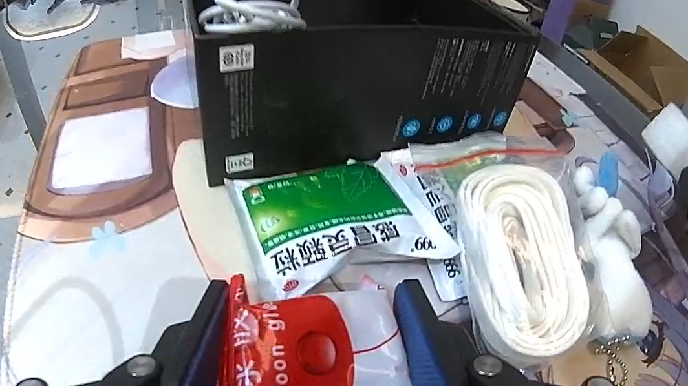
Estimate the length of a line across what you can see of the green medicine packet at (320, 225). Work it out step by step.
True size ≈ 8.0 cm
Edges: (246, 243), (427, 200)
Apparent size = √((427 - 246)² + (243 - 200)²) = 186 px
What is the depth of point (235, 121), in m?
0.157
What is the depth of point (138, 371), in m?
0.071
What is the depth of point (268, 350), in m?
0.089
